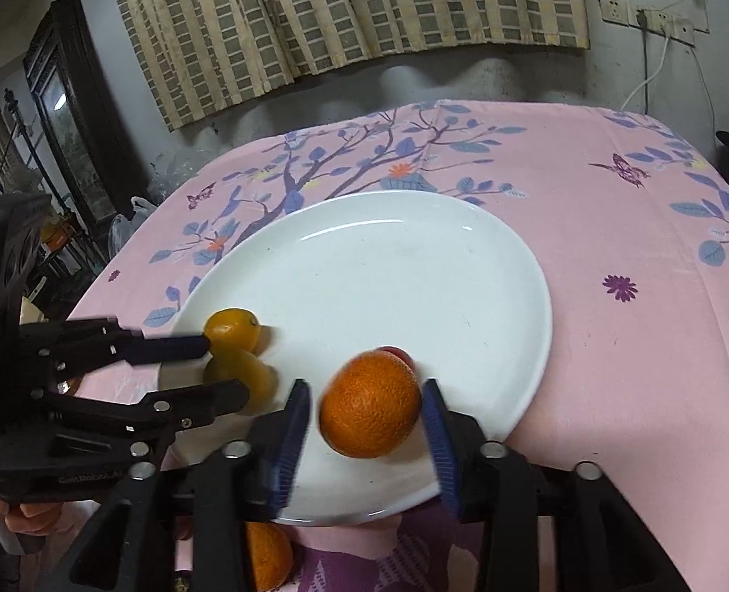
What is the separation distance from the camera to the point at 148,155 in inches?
48.67

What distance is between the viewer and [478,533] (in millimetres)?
110

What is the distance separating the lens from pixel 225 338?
198 millimetres

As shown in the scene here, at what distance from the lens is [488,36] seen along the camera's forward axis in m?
0.604

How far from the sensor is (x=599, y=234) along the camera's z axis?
8.24 inches

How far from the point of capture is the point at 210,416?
0.128 meters

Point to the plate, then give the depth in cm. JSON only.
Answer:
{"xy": [391, 262], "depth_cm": 24.5}

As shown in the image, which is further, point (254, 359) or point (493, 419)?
point (254, 359)

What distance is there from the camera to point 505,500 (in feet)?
0.180

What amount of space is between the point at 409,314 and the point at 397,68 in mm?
878

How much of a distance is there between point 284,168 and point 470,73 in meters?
0.665

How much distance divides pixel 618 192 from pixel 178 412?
37.9 centimetres

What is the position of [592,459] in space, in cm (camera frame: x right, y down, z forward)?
(10.9, 7.7, 11.4)

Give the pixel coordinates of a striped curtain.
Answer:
(343, 11)

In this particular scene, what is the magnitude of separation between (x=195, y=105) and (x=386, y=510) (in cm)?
122.4

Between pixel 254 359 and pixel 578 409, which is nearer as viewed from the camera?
pixel 578 409

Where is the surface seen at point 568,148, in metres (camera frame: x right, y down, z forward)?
(0.243, -0.179, 0.310)

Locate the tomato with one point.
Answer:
(398, 353)

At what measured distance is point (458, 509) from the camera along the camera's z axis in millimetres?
61
